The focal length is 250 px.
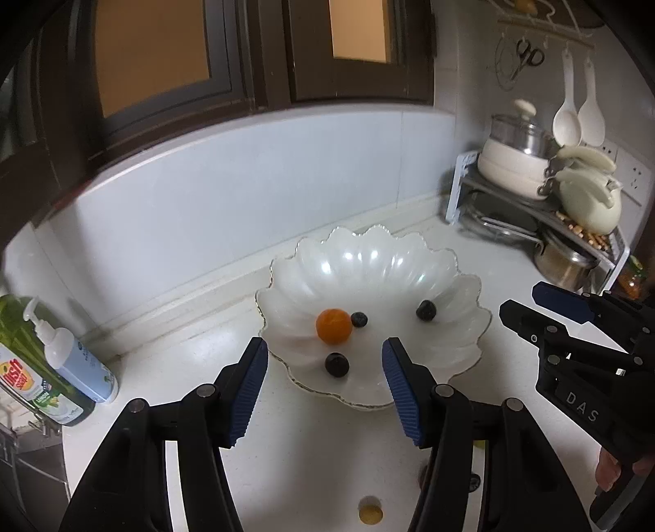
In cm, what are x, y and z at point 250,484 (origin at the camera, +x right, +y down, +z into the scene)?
(-7.7, 21.5, 18.8)

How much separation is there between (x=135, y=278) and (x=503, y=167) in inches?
25.03

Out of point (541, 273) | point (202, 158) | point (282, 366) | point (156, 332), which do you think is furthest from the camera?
point (541, 273)

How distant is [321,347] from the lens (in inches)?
11.90

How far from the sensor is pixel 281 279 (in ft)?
1.104

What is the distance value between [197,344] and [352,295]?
9.52 inches

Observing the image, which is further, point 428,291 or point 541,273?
point 541,273

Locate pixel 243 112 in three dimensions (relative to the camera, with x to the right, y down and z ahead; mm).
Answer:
(-125, -254, 312)

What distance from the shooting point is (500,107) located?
1.330ft

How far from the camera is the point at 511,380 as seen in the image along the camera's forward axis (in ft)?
0.805

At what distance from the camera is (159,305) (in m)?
0.320

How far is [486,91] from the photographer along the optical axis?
1.322 ft

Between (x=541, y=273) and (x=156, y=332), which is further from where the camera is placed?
(x=541, y=273)

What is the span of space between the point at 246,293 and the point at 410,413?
0.349 m

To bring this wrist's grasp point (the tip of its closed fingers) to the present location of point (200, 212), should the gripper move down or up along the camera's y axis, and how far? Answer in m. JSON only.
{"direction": "up", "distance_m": 0.120}

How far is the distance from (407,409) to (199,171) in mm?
311

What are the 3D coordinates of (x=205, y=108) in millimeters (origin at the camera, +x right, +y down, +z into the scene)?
(-197, -280, 313)

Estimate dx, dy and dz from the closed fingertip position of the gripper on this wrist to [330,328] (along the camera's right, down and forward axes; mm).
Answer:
(7, 25, 163)

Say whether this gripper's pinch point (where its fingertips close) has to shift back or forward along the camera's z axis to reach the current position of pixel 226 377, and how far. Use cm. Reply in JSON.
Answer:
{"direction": "back", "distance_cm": 4.7}

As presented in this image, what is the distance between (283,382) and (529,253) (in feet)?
1.890

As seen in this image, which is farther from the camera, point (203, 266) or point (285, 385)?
point (203, 266)

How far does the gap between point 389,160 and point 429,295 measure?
9.70 inches

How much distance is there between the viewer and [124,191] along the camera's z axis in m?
0.213

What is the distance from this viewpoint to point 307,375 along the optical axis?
0.789 ft

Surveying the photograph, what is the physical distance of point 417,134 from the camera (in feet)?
1.312

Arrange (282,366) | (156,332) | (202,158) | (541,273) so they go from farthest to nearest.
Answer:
(541,273)
(156,332)
(282,366)
(202,158)

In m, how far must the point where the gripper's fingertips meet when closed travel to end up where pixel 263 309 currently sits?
0.170
